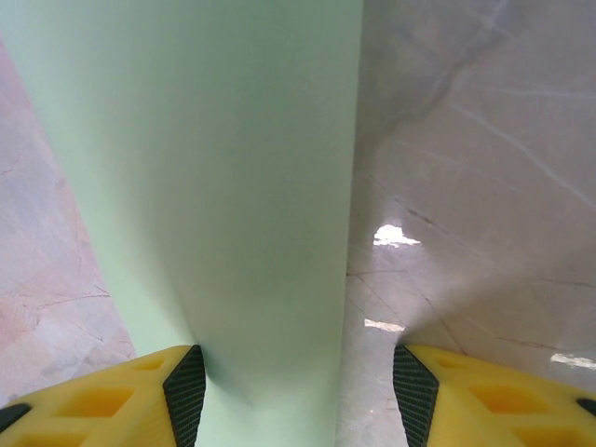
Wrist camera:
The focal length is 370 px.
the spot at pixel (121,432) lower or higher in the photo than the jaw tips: lower
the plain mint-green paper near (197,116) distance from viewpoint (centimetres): 7.5
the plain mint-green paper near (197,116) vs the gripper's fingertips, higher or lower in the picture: higher
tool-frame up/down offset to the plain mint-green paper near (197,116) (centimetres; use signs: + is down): -5.9
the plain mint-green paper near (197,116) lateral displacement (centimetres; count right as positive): -2.1
